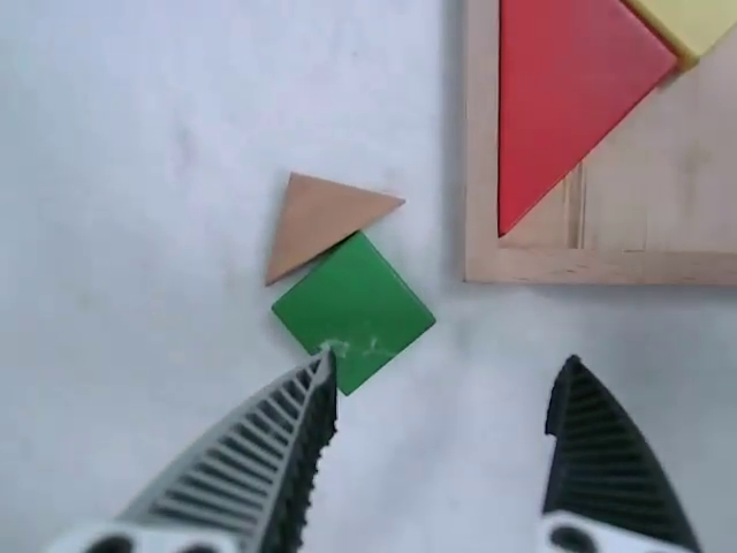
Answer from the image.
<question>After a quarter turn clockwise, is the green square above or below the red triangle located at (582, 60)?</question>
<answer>Above</answer>
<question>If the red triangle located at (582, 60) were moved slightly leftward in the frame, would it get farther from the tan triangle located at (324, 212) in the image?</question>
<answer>No</answer>
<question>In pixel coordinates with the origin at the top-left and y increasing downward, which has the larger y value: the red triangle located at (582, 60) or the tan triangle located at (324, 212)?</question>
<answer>The tan triangle</answer>
